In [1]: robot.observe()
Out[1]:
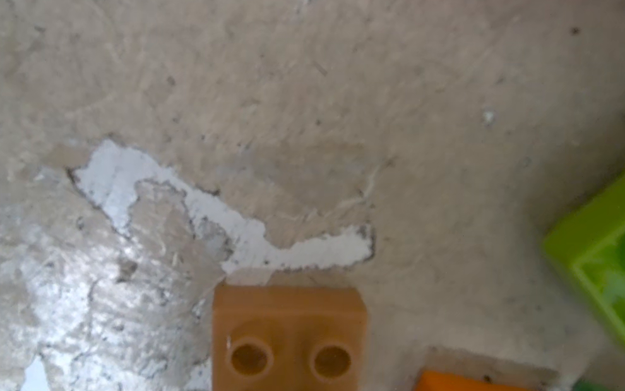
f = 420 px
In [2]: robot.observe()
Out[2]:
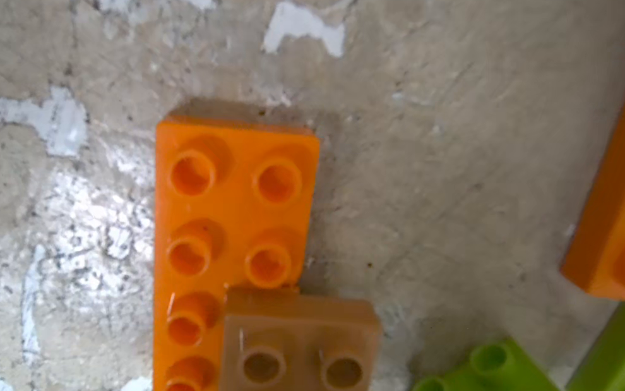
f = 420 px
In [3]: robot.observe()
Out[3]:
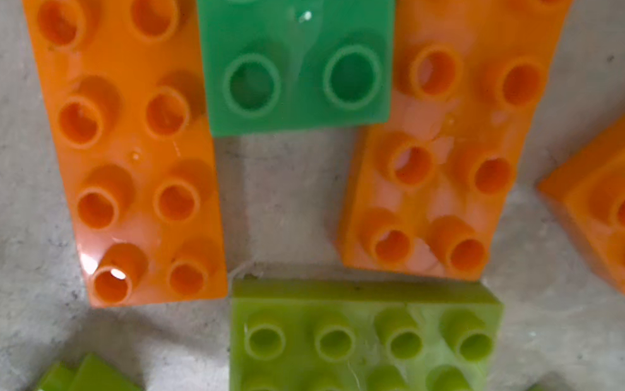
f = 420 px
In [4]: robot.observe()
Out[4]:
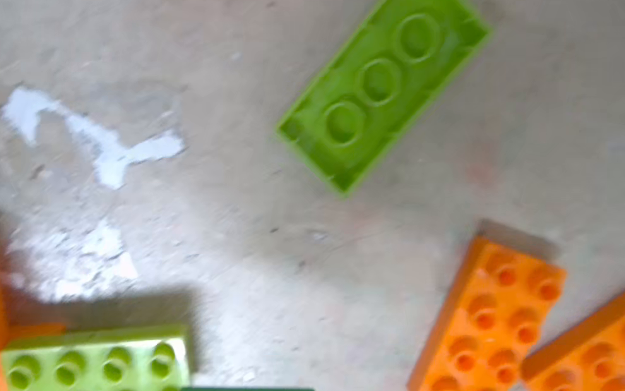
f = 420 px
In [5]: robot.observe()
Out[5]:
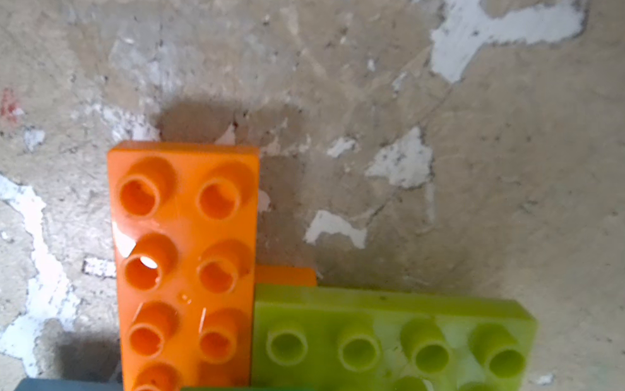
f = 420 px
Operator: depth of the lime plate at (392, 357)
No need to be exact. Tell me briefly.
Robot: 10 cm or so.
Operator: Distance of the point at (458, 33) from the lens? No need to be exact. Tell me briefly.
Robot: The depth is 10 cm.
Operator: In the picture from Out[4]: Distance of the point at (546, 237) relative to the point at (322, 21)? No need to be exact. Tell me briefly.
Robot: Roughly 11 cm in a straight line.
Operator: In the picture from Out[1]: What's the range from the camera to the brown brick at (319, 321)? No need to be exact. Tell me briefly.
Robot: Roughly 9 cm.
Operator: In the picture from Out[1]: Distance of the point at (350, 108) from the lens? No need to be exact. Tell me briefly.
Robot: 8 cm from the camera.
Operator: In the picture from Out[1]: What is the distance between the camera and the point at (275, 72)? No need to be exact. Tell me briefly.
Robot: Around 8 cm.
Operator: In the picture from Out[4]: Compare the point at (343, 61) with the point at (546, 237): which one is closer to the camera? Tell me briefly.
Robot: The point at (343, 61) is nearer.
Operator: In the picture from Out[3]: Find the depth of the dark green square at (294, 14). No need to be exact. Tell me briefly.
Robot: Around 7 cm.
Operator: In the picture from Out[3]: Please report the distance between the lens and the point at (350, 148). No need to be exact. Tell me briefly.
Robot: That's 10 cm.
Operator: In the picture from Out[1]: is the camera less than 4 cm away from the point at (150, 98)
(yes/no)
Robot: no
